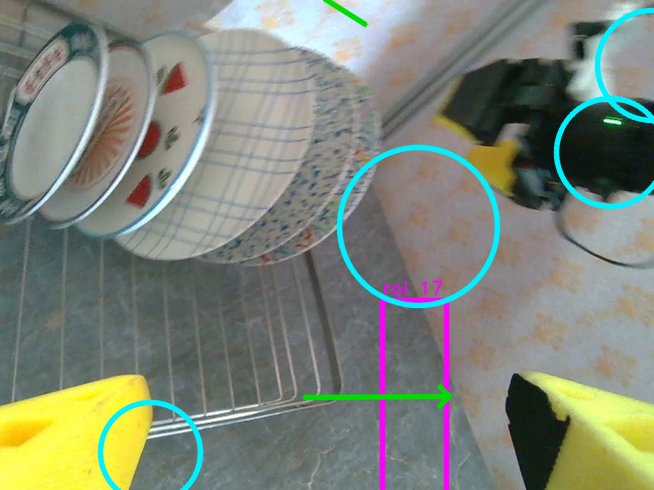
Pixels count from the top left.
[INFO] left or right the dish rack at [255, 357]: left
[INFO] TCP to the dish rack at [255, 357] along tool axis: 295 mm
